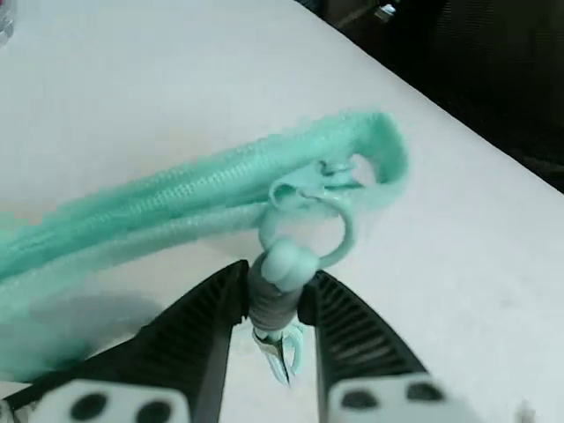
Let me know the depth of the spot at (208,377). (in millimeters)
roughly 87mm
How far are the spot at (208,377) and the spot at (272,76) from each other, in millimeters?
roughly 389mm
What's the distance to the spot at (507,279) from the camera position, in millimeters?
roughly 360mm
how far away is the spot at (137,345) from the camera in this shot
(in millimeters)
roughly 92mm
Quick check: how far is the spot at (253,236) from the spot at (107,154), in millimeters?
roughly 150mm
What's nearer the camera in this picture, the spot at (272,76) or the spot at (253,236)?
the spot at (253,236)
